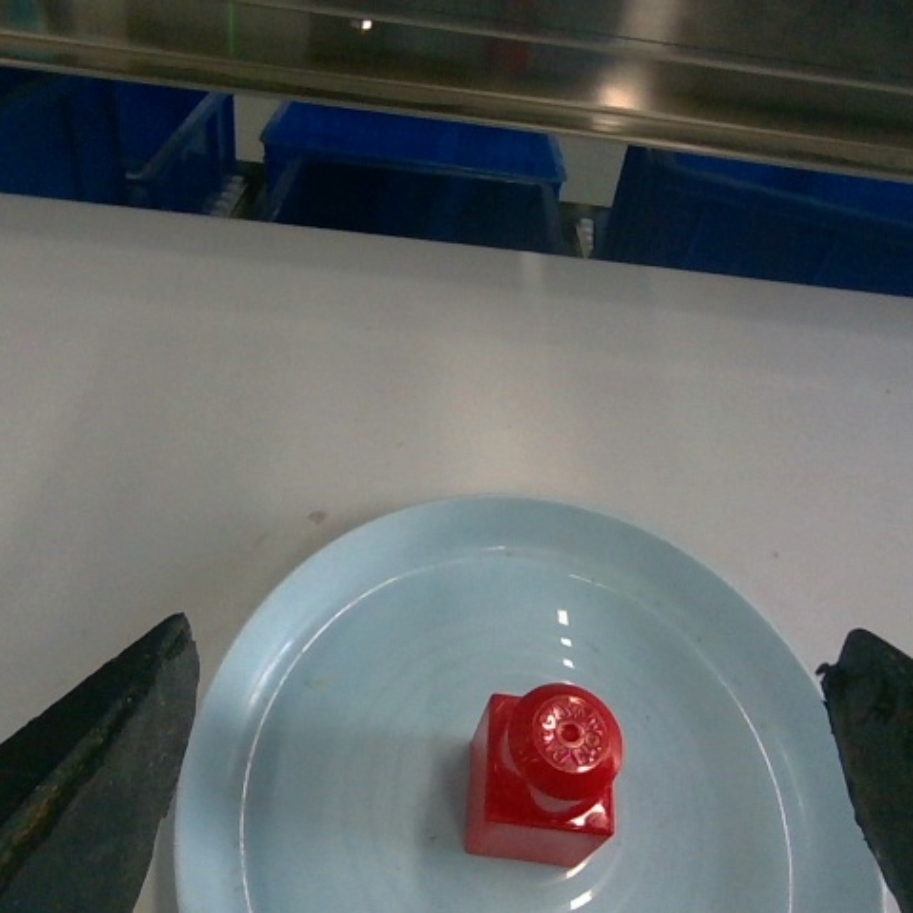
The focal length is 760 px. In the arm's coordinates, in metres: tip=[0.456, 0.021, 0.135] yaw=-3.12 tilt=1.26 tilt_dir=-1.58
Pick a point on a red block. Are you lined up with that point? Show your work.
Red block: pixel (552, 780)
Where the gripper would land if lowered vertically: (428, 881)
Error right in the picture ≈ 0.022 m
Error up in the picture ≈ 0.010 m
Picture right, in the arm's axes = (cos(yaw), sin(yaw)) = (cos(-3.12), sin(-3.12)) = (-1.000, -0.022)
Picture up, in the arm's axes = (-sin(yaw), cos(yaw)) = (0.022, -1.000)
Move = error right · picture right + error up · picture up = 0.022 · (-1.000, -0.022) + 0.010 · (0.022, -1.000) = (-0.022, -0.010) m
Goal = tip + move = (0.456, 0.021) + (-0.022, -0.010) = (0.434, 0.011) m
Distance to move = √((-0.022)² + (-0.010)²) = 0.024 m
Lined up (within 0.02 m)? 0.024 ≥ 0.02, so no
